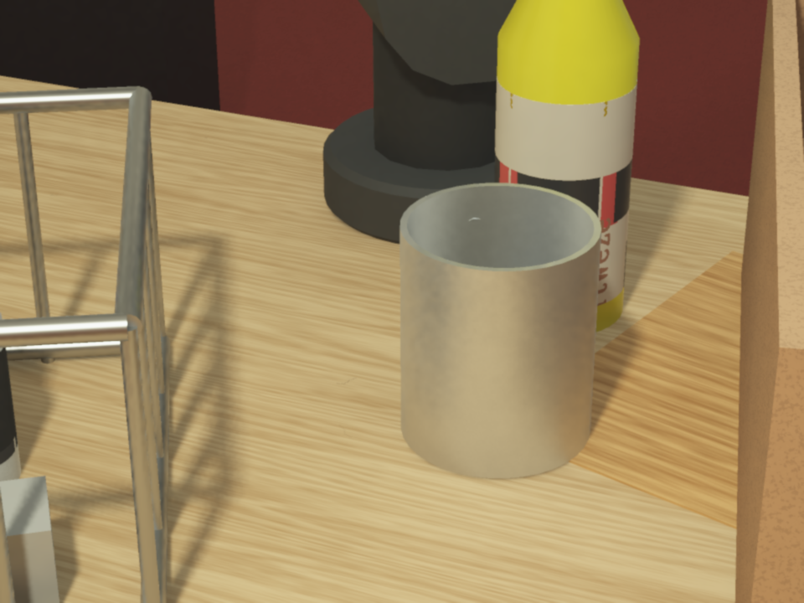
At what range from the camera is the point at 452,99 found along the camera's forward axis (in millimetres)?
964

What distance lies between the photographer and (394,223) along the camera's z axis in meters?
0.973

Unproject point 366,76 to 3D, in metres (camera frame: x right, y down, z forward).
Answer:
(-0.067, -0.424, 3.415)

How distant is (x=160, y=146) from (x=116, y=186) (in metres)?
0.060

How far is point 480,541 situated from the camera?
2.441 ft

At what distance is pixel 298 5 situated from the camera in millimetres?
3771

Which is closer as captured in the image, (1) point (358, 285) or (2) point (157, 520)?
(2) point (157, 520)

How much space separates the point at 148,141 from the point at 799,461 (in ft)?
1.091

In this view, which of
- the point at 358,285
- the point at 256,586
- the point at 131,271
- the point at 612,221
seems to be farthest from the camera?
the point at 358,285

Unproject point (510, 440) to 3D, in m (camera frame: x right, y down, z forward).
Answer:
(0.046, 0.060, 0.773)

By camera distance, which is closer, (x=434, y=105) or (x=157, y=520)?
(x=157, y=520)

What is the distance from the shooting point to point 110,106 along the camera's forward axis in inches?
31.95

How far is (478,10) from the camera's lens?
3.035 feet

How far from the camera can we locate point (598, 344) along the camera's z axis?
886 mm

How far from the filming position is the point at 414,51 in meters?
0.927

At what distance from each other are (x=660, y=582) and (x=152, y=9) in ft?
6.378

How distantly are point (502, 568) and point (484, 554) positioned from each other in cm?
1.1
